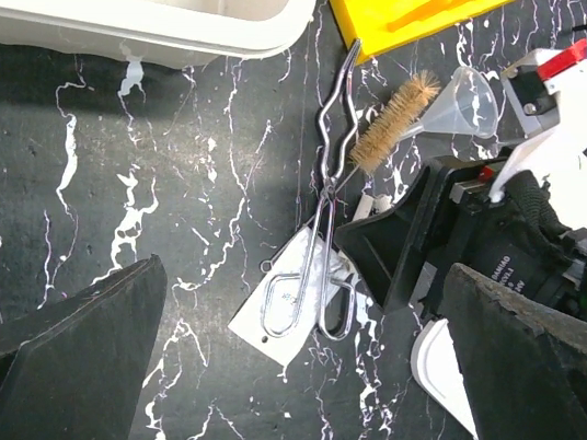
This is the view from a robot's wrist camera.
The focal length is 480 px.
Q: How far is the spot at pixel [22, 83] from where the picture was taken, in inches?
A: ~11.6 inches
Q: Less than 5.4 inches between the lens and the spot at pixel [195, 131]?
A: no
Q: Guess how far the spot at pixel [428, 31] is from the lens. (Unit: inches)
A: ~15.4 inches
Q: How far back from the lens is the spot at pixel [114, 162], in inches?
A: ~12.5 inches
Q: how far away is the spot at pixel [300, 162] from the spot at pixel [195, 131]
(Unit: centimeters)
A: ~8.3 centimeters
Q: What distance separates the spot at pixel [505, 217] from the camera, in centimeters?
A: ~23.4 centimeters
